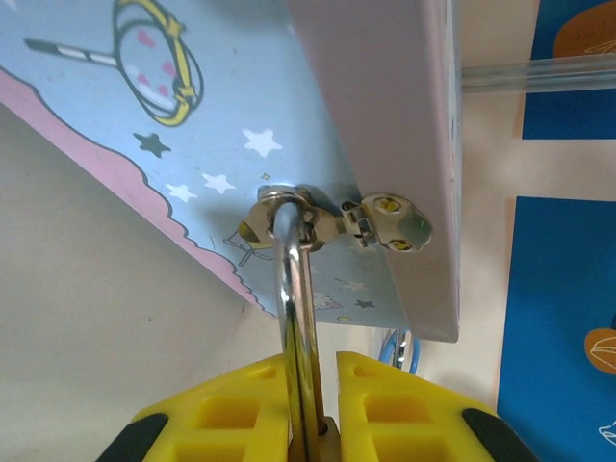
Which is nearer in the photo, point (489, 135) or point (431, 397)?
point (431, 397)

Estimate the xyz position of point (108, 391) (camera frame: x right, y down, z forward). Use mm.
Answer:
(-59, 47, 110)

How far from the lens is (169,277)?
12.6cm

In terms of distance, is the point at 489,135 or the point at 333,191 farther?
the point at 489,135

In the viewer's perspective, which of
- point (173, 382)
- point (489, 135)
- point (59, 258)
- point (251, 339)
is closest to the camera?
point (59, 258)

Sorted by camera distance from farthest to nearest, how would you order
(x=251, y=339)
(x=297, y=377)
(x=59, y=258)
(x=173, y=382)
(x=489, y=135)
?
1. (x=489, y=135)
2. (x=251, y=339)
3. (x=173, y=382)
4. (x=59, y=258)
5. (x=297, y=377)

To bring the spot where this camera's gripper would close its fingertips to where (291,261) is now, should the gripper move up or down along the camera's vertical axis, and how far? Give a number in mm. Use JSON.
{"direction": "up", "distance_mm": 30}

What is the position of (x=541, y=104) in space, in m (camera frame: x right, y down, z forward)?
(0.422, -0.228, 0.679)

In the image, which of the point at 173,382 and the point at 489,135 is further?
the point at 489,135

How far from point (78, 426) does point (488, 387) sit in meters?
0.601

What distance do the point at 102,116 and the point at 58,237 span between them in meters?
0.049

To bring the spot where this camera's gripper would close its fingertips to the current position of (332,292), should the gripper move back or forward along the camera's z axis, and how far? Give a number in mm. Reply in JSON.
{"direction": "forward", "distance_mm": 22}

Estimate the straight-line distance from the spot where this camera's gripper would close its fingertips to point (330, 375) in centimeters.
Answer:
19.1

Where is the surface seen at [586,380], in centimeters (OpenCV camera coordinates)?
(39.0, 21.1, 52.6)

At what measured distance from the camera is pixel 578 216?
598 mm

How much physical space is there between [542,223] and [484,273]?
124 mm

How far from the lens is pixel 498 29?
0.624 metres

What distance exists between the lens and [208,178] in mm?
69

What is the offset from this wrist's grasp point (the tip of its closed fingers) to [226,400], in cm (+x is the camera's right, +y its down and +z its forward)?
(-1.7, -0.2, -2.2)

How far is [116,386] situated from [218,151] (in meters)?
0.088

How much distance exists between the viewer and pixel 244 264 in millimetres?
103

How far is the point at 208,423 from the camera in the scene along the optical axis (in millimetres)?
70

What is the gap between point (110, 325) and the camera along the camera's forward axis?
0.354 feet

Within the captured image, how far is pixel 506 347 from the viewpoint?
0.575 metres

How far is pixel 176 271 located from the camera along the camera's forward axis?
12.9 cm
